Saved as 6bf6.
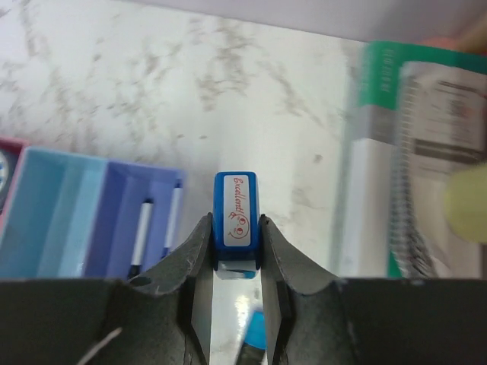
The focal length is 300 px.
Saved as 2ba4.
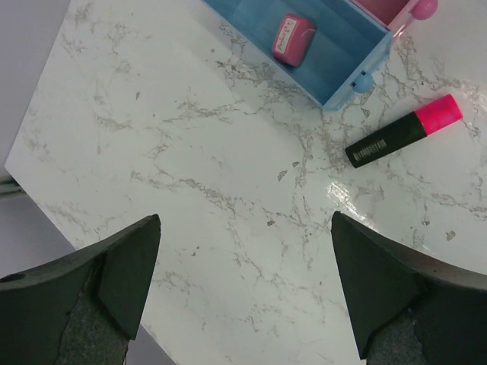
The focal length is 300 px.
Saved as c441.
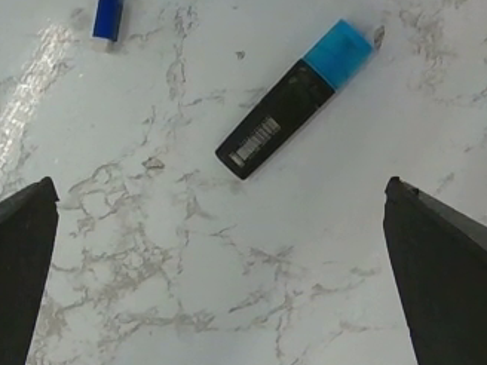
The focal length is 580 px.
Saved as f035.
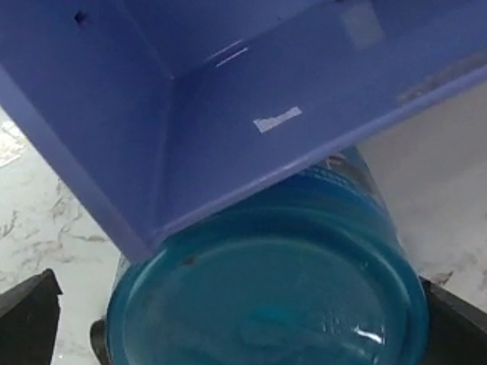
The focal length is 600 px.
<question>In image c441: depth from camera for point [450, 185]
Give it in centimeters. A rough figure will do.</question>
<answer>Roughly 34 cm from the viewpoint.</answer>
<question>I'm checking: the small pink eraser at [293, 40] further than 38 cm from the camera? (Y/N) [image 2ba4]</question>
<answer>N</answer>
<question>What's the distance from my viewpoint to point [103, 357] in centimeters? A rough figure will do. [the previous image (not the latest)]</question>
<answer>About 36 cm from the camera.</answer>
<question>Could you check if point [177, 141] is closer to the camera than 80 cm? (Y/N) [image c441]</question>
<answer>Y</answer>
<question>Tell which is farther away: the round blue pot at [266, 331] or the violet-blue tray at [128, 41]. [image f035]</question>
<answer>That would be the violet-blue tray.</answer>
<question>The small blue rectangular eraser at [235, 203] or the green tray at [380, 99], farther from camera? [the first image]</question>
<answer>It would be the green tray.</answer>
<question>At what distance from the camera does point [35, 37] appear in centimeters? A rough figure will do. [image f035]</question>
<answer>About 10 cm.</answer>
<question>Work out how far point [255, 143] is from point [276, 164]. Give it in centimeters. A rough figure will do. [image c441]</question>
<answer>Around 2 cm, point to point.</answer>
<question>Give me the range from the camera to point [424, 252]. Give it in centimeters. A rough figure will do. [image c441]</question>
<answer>Estimated at 12 cm.</answer>
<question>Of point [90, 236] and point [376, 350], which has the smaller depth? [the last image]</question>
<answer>Point [376, 350], by the look of it.</answer>
